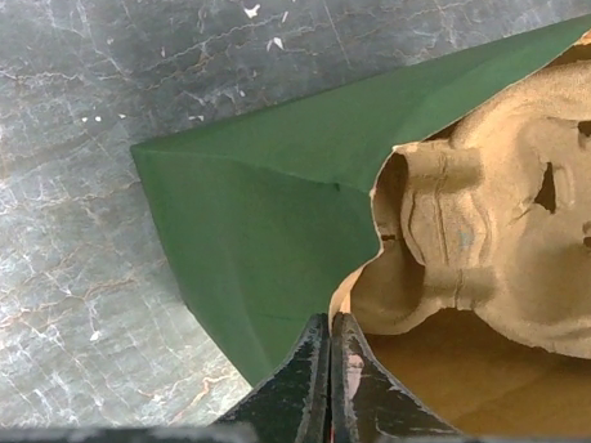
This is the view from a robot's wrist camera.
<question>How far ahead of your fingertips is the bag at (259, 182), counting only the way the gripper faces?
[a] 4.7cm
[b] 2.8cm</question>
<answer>a</answer>
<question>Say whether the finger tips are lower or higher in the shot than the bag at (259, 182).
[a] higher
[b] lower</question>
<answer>b</answer>
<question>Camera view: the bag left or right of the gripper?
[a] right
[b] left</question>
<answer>b</answer>
